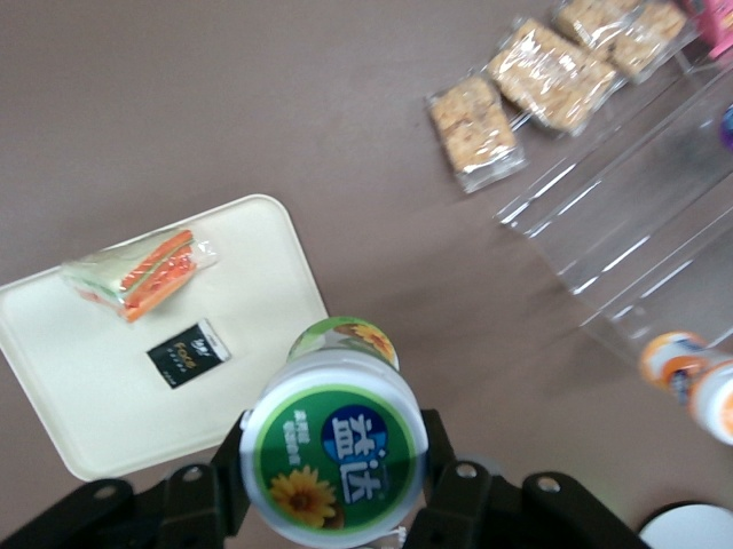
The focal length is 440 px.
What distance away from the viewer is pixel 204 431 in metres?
0.55

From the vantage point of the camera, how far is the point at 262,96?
0.47 m

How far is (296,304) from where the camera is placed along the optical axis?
0.51 m

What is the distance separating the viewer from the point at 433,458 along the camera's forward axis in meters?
0.11

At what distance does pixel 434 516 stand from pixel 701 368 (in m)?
0.33

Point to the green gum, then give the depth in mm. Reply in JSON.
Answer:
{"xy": [335, 448], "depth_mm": 124}

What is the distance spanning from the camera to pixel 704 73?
43.5 centimetres

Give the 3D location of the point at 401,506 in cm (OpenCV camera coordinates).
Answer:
(0.9, 6.6, 12.5)

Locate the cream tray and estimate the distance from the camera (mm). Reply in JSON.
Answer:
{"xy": [252, 286], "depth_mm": 509}

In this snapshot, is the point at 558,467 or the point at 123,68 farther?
the point at 558,467

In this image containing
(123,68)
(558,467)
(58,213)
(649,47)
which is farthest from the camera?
(558,467)

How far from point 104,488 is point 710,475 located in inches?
27.25

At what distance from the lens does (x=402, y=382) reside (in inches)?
5.27

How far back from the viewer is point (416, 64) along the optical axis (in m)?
0.46

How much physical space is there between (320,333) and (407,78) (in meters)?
0.37

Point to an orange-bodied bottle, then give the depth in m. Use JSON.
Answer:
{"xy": [674, 357], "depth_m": 0.348}

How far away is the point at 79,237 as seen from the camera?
1.646 feet

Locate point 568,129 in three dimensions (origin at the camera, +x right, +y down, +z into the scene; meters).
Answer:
(0.190, -0.141, 0.424)

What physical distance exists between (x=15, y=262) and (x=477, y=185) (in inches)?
20.81

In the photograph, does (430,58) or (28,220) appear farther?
(28,220)
